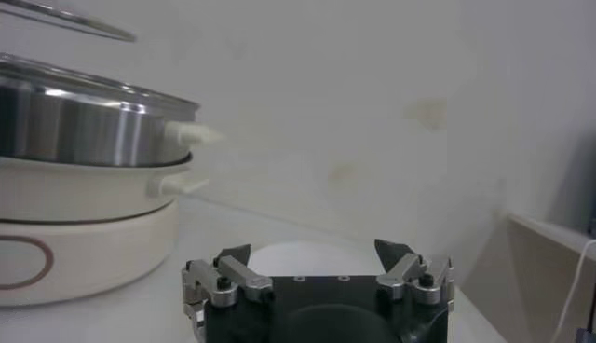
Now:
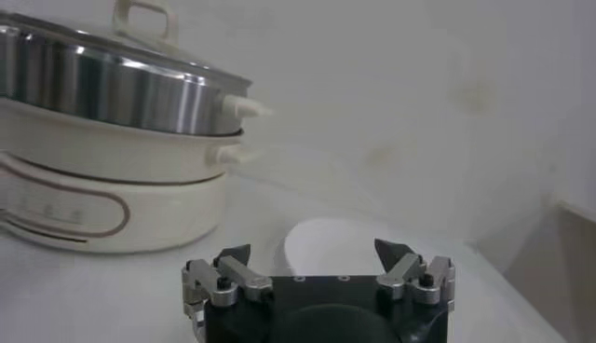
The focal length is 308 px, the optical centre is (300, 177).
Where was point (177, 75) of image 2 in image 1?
[112, 104]
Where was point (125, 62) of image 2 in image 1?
[47, 91]
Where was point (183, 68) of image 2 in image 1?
[119, 96]
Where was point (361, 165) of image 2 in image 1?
[322, 185]
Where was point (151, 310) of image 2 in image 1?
out of view
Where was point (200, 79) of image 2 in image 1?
[140, 107]
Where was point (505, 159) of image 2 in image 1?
[458, 177]
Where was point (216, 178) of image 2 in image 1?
[163, 208]
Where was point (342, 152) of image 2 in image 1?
[302, 172]
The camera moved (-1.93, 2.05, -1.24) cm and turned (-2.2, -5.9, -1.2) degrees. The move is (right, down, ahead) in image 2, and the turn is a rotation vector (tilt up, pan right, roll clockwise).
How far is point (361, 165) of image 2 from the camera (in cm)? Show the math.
In image 1: (322, 185)
Lens distortion: small
Corrected for the turn = (322, 185) rotated by (2.2, 5.9, 1.2) degrees = (354, 174)
Disparity in y = 174 − 165 = 9 px, too small to triangulate
Estimated depth ≈ 70.0 cm
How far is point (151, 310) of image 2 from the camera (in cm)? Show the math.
In image 1: out of view, so can't triangulate
Estimated depth ≈ 28.1 cm
